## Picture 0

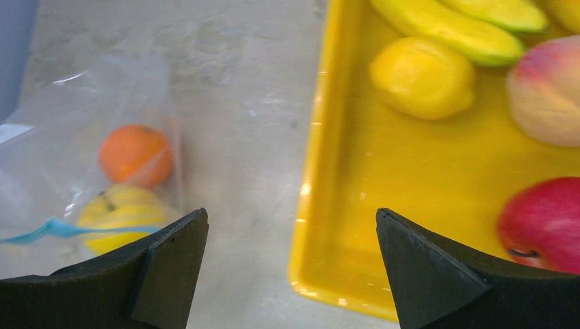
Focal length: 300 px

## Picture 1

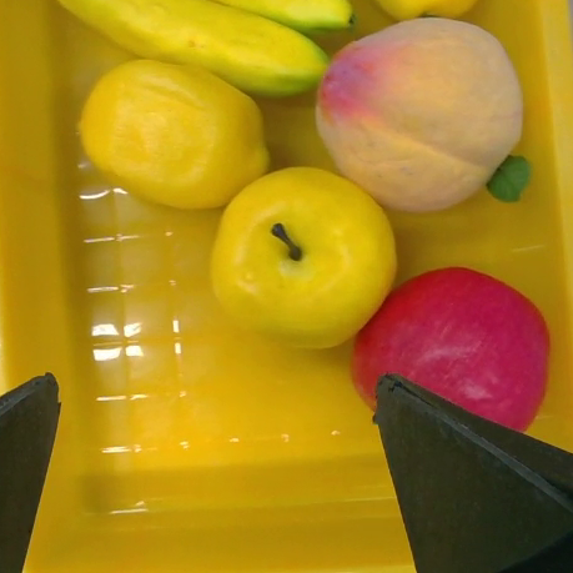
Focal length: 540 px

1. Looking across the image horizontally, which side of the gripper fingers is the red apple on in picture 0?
Right
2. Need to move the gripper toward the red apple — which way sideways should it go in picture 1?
Right
